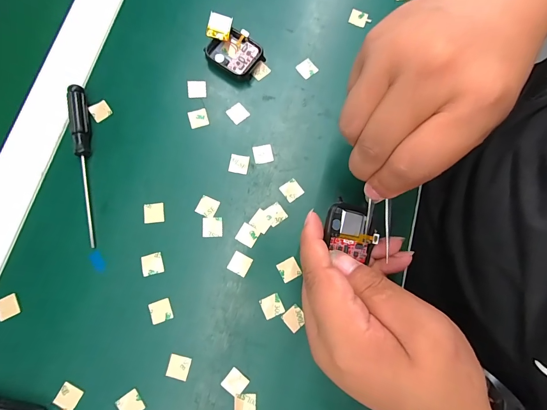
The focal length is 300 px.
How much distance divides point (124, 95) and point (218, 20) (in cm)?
10.3

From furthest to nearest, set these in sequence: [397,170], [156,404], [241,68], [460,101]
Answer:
[241,68]
[156,404]
[397,170]
[460,101]

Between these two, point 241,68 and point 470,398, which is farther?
point 241,68

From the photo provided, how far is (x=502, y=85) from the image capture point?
129mm

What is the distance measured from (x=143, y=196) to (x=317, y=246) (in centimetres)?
14.6

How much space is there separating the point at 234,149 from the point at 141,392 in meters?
0.20

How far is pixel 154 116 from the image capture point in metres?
0.26

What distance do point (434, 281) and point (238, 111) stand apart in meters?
0.24

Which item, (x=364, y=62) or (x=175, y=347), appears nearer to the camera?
(x=364, y=62)

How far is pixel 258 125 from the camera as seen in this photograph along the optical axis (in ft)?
0.85

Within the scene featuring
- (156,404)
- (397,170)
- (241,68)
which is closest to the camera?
(397,170)

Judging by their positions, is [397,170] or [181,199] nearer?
[397,170]

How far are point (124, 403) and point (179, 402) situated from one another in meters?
0.04

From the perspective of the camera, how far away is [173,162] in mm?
248

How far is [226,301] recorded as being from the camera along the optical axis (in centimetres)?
22.9

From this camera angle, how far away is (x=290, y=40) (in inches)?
10.92

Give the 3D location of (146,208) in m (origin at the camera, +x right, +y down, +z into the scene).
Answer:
(-0.101, 0.003, 0.240)

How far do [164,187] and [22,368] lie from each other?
0.16 m

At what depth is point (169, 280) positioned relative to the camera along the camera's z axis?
0.757ft

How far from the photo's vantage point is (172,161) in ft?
0.81

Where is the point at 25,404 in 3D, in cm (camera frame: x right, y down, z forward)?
(-17.2, 13.9, 20.8)

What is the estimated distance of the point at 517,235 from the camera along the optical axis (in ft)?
0.72

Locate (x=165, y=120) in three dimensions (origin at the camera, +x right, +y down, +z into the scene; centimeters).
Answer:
(-9.2, -7.2, 25.6)
